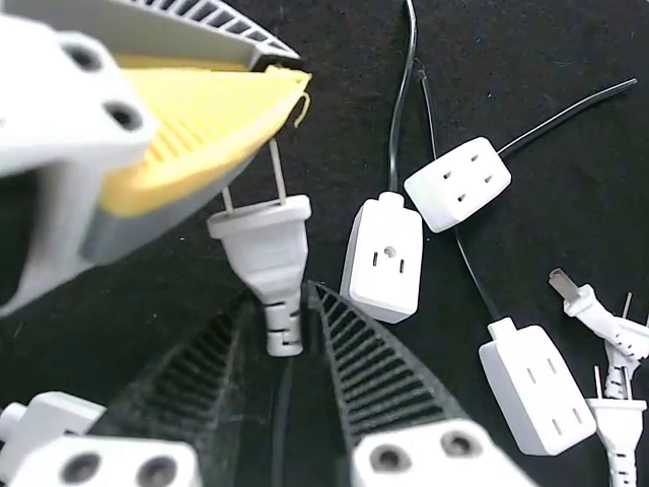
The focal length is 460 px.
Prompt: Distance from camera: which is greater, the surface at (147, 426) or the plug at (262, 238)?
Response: The plug at (262, 238)

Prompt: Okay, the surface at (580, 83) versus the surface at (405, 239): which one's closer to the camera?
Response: The surface at (405, 239)

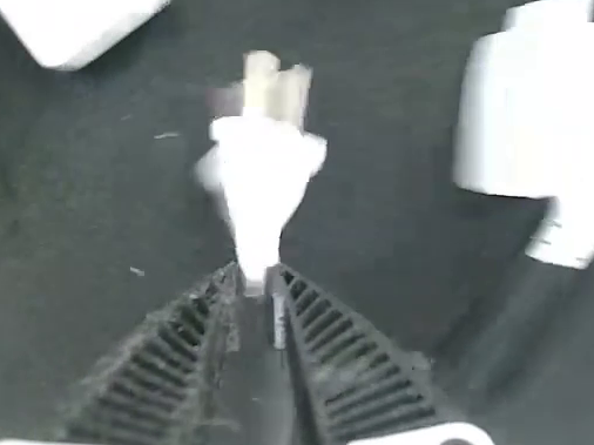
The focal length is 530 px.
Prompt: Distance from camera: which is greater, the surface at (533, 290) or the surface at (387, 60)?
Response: The surface at (533, 290)

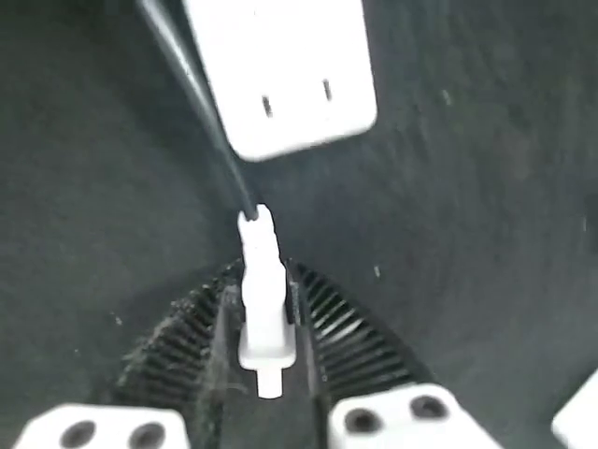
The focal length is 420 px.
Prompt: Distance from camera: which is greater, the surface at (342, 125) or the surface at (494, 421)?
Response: The surface at (494, 421)

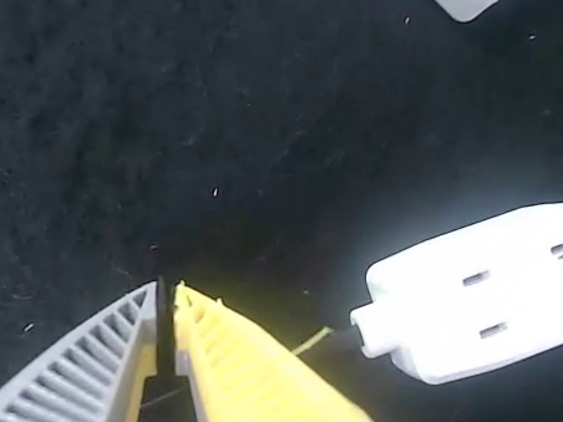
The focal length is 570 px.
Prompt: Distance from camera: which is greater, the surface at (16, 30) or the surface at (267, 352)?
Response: The surface at (16, 30)

